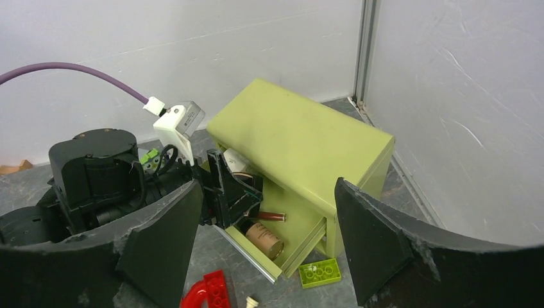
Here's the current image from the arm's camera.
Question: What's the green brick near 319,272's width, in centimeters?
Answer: 3.7 centimeters or so.

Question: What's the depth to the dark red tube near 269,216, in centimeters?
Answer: Somewhere near 45.8 centimeters.

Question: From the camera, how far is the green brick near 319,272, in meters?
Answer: The depth is 0.459 meters.

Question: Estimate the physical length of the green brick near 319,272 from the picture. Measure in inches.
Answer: I'd say 2.6 inches.

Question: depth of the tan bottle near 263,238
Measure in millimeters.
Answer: 407 millimeters.

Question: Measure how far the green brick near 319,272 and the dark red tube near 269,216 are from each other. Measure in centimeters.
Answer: About 12.5 centimeters apart.

